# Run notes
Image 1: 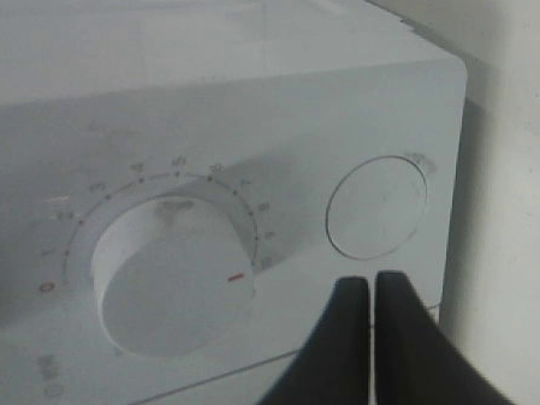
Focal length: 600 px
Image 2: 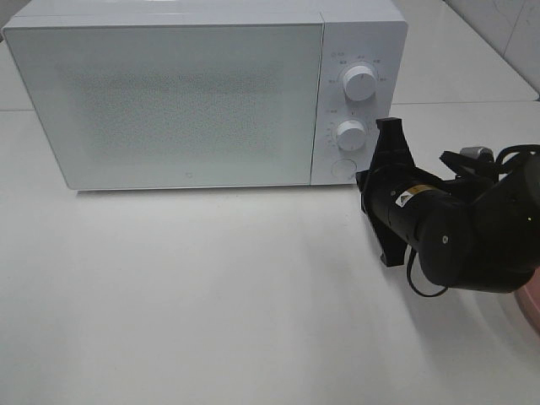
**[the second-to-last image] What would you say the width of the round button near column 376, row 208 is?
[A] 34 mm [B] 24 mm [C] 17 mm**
A

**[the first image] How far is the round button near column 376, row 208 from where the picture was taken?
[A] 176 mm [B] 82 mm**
A

